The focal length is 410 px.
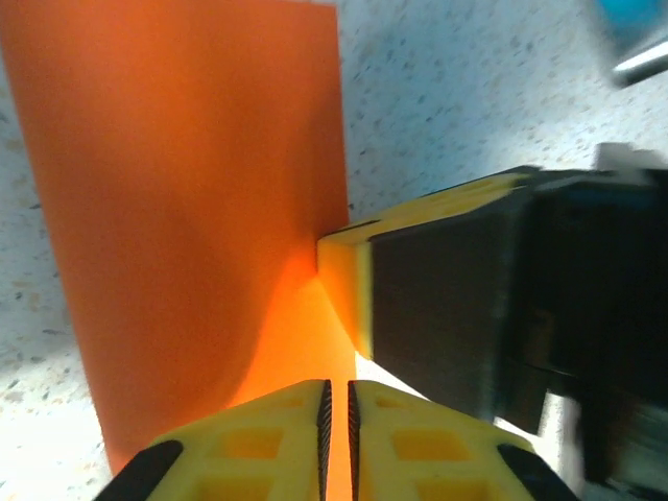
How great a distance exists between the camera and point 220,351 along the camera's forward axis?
4.94 inches

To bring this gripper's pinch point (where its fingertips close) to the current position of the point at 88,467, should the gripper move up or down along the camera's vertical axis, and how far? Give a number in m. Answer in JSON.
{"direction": "down", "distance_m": 0.026}

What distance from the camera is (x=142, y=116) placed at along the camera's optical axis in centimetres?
10.2

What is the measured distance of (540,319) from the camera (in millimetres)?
90

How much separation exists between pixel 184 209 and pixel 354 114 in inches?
2.52

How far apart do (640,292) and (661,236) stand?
0.038ft

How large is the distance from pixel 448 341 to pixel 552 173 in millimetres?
55

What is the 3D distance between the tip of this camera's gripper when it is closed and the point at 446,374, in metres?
0.03

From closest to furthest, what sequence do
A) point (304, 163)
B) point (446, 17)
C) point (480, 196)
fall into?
point (480, 196) < point (304, 163) < point (446, 17)

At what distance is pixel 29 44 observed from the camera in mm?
89

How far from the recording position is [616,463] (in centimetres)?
6.8

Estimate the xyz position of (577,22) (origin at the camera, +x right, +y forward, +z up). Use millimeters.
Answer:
(116, 191, 108)

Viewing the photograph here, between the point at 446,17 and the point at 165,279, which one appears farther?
the point at 446,17

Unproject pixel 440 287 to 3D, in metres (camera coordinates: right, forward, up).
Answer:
(0.025, 0.094, -0.009)

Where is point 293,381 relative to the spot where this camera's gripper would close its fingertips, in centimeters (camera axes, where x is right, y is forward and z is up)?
(-1.5, 5.0, -1.2)

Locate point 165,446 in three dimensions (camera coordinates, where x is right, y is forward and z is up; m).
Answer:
(-0.026, 0.061, -0.030)

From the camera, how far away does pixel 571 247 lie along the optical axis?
8.3 centimetres

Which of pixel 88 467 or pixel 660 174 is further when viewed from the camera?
pixel 88 467

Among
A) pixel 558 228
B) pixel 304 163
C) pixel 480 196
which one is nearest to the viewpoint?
pixel 558 228

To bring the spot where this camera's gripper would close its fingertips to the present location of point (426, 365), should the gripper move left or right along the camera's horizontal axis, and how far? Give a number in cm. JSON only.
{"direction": "right", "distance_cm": 2.2}

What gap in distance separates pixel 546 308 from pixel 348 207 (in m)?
0.07

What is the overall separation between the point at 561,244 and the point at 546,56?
0.14m

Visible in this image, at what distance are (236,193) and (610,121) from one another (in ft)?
0.71

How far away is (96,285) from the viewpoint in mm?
104

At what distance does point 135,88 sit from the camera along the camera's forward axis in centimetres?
10.1

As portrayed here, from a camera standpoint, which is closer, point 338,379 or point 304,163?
point 304,163

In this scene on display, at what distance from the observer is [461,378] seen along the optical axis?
98mm
